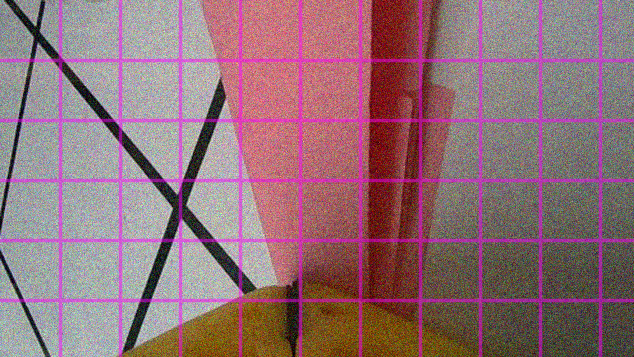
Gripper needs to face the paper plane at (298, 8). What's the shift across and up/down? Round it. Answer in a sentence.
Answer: The planar move that aligns the end effector with the paper plane at (298, 8) is 0 cm to the right and 5 cm up.
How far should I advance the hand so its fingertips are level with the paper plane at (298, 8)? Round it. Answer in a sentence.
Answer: The remaining forward travel before the fingers are even with the paper plane at (298, 8) is 2 cm.
